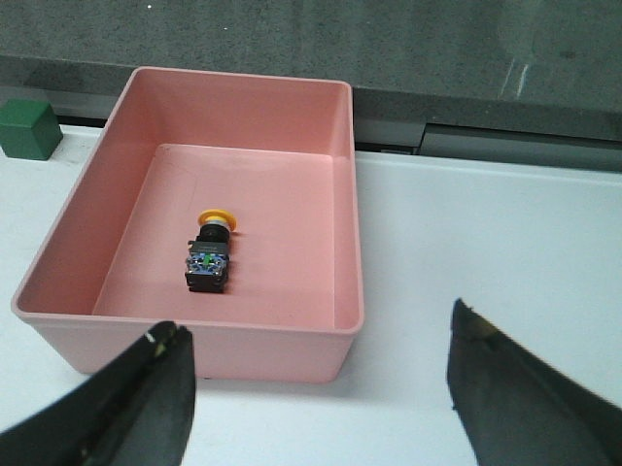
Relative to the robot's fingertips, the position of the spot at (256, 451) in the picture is lower.
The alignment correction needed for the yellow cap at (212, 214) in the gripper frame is 10 centimeters to the left and 9 centimeters down.
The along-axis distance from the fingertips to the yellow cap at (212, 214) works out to 35 centimeters.
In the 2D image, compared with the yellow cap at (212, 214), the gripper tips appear lower.
